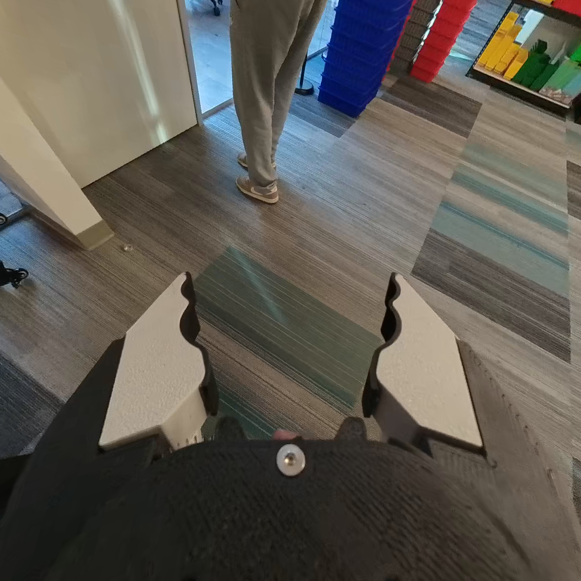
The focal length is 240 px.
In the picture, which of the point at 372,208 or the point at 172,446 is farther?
the point at 372,208

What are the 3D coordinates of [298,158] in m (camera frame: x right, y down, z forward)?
(0.058, -0.950, 1.749)

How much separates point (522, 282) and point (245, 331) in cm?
168.9

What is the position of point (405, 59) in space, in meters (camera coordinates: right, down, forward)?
(1.276, -2.558, 2.702)

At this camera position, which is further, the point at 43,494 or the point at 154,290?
the point at 154,290

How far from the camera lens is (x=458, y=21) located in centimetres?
230.9

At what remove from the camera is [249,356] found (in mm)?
1050

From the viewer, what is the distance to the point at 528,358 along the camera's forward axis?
4.094ft

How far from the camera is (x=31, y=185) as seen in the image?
85.3cm

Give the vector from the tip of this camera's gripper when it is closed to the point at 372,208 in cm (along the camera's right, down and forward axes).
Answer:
(54.5, -52.5, 146.0)

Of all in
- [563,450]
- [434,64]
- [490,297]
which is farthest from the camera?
[434,64]

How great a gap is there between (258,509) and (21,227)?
1.742 meters

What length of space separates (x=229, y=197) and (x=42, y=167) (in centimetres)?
80.3

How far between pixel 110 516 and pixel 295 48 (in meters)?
1.461

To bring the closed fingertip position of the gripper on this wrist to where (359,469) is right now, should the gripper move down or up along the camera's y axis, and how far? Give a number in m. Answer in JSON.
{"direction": "down", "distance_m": 0.050}

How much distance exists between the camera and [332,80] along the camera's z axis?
201.1 centimetres

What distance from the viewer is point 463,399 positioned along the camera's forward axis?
0.214ft

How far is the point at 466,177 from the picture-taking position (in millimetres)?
1951

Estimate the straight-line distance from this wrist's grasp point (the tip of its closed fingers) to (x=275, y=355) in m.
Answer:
0.965

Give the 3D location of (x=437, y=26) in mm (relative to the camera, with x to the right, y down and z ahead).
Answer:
(1440, -2585, 2389)

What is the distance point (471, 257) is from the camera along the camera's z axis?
1.531 m

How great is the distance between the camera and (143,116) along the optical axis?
1.383 m

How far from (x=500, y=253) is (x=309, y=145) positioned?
1.512 meters

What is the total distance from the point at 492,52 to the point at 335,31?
7.956 ft

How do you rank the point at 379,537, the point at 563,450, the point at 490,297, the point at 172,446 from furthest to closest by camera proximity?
the point at 490,297 → the point at 563,450 → the point at 172,446 → the point at 379,537

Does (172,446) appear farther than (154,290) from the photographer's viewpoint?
No

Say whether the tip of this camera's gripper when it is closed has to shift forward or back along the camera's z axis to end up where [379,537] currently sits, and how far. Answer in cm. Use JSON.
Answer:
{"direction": "back", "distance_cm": 11.2}
